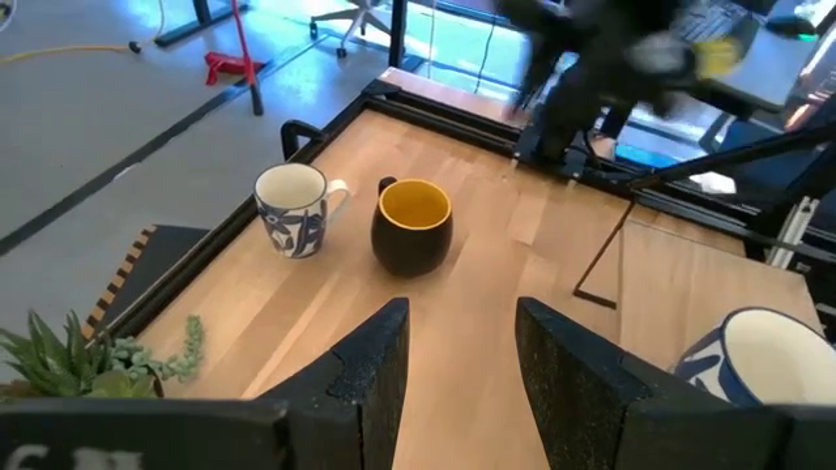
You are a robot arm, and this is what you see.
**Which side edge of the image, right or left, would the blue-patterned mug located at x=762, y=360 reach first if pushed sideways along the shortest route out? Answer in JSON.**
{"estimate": "right"}

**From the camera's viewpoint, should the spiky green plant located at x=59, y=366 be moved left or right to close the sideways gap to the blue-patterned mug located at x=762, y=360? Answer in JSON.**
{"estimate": "right"}

